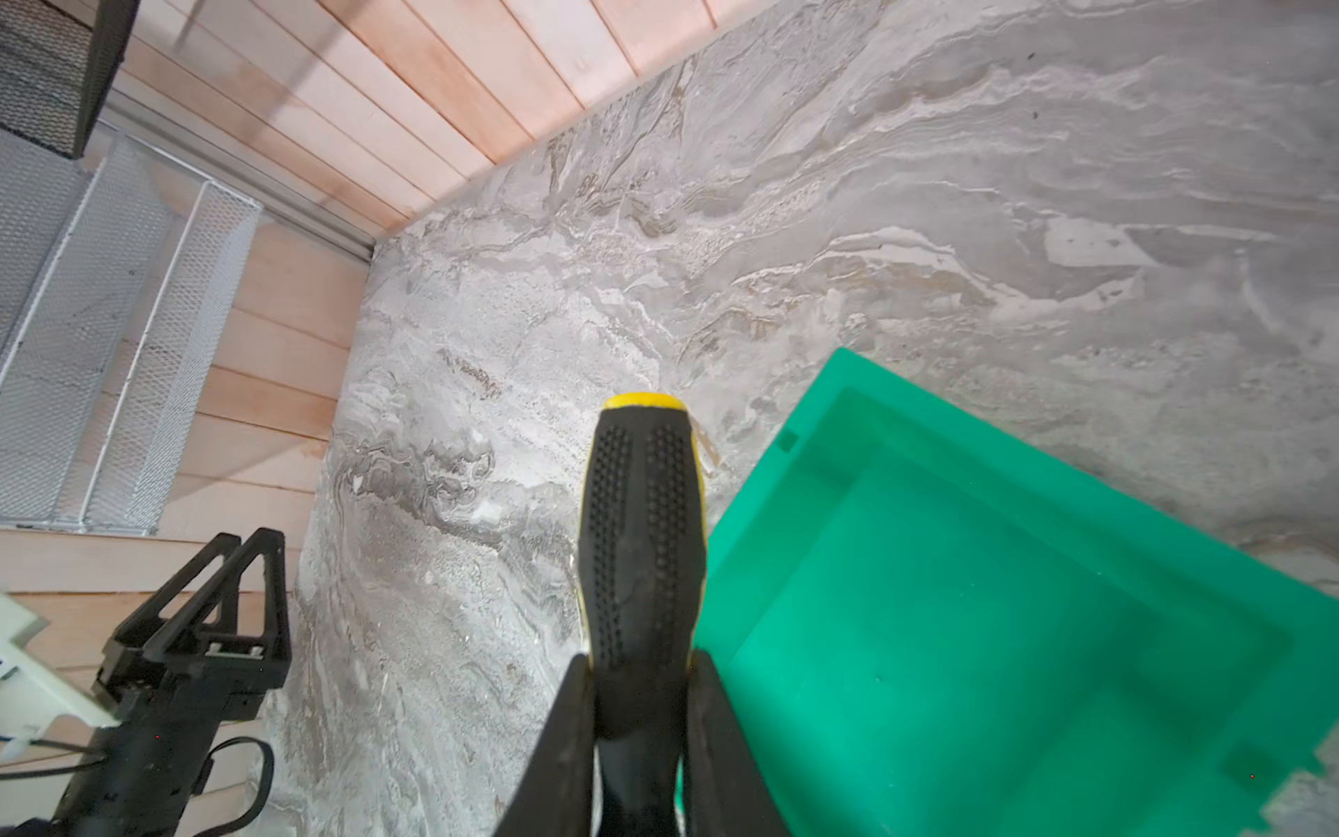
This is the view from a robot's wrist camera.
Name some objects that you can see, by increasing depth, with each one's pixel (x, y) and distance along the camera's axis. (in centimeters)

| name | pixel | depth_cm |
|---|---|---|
| green plastic bin | [918, 619] | 18.9 |
| metal mesh basket | [134, 473] | 40.2 |

